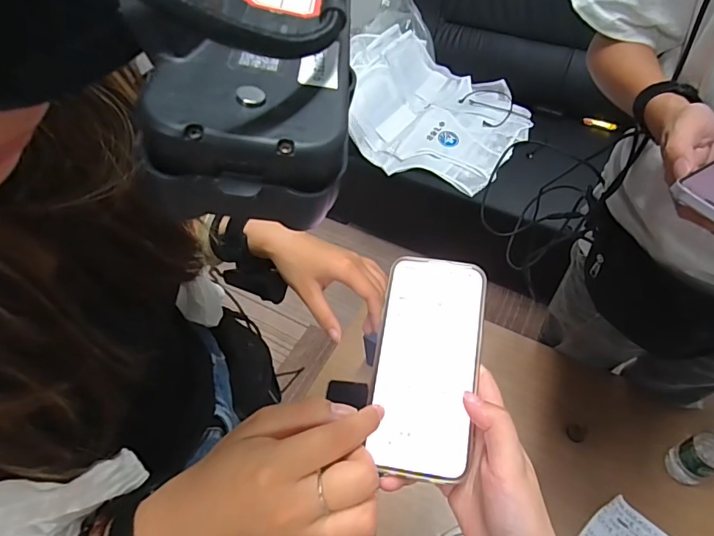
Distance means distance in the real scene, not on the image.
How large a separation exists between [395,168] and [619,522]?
1073mm

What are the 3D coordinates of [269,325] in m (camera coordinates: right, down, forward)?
(-0.289, 0.190, 1.567)

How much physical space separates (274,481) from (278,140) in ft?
0.66

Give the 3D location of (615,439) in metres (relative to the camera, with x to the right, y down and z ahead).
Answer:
(0.501, 0.331, 0.861)

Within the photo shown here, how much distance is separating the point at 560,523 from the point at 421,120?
3.911ft

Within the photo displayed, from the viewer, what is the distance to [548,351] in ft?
3.23

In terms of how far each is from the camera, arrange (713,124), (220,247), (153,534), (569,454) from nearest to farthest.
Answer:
(153,534), (713,124), (220,247), (569,454)

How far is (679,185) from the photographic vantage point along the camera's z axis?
30.0 cm

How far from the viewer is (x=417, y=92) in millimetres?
1627

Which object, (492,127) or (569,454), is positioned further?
(492,127)

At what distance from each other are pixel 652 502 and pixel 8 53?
1031mm

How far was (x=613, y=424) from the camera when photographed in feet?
2.88

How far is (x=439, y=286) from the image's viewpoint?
0.33 metres

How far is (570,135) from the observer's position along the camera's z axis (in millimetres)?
1504

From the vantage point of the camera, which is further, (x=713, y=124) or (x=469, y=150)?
(x=469, y=150)

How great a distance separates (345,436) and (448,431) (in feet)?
0.26

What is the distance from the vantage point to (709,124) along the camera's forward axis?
0.35 meters

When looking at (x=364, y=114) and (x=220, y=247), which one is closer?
(x=220, y=247)

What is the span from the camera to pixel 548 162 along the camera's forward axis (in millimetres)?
1360

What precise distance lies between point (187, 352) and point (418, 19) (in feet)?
5.21

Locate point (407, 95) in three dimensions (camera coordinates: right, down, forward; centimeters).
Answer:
(18.5, -62.4, 159.8)

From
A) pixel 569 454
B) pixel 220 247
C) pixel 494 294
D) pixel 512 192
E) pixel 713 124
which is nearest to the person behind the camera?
pixel 713 124

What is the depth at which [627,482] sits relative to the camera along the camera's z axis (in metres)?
0.81
